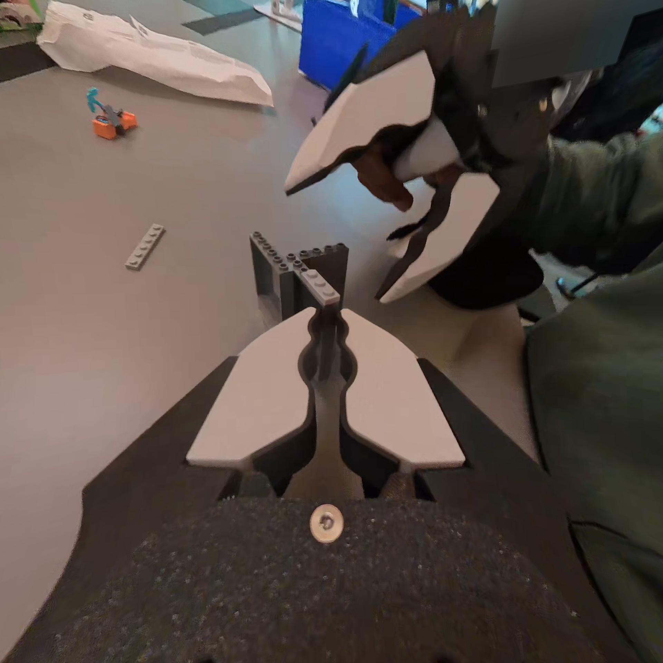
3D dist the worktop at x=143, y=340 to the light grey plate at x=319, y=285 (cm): 12.3
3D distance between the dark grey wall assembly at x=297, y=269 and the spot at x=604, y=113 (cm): 104.0
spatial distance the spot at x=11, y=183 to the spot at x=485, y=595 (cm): 34.5
